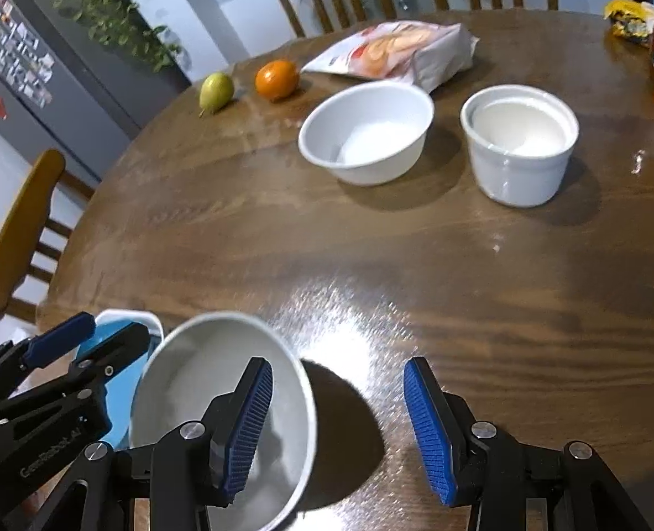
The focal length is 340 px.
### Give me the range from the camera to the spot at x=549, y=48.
0.309 meters or so.

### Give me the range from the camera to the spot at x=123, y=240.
0.411 meters or so.

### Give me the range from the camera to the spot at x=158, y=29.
1.043 meters or so.

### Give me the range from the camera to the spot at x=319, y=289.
0.254 meters or so.

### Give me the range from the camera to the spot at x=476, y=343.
0.192 meters or so.

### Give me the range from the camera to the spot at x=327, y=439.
0.196 meters or so.

